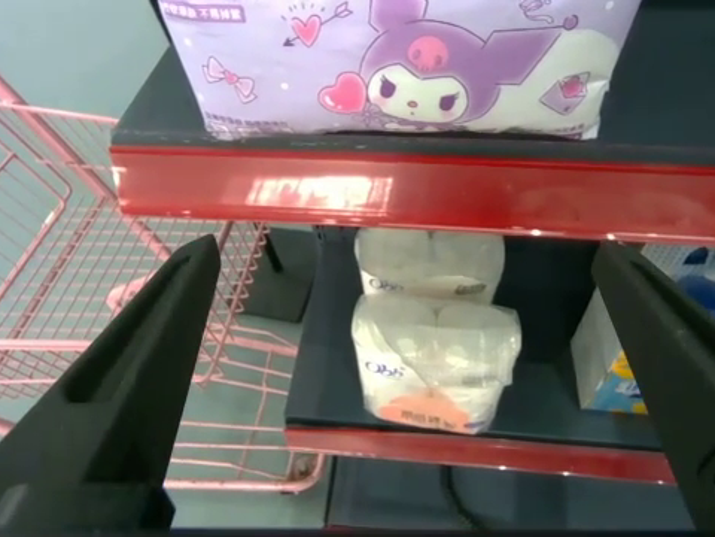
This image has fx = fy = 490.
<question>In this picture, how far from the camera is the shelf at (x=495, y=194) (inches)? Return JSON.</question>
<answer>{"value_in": 9.6}</answer>
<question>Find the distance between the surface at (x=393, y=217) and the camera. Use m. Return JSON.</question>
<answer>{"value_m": 0.254}</answer>
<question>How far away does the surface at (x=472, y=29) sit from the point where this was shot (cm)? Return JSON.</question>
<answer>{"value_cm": 18.3}</answer>
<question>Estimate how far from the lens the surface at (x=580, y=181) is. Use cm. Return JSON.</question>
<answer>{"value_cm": 23.5}</answer>
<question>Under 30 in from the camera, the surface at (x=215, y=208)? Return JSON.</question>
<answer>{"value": true}</answer>
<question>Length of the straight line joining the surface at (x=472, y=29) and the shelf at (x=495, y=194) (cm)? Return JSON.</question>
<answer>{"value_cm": 8.4}</answer>
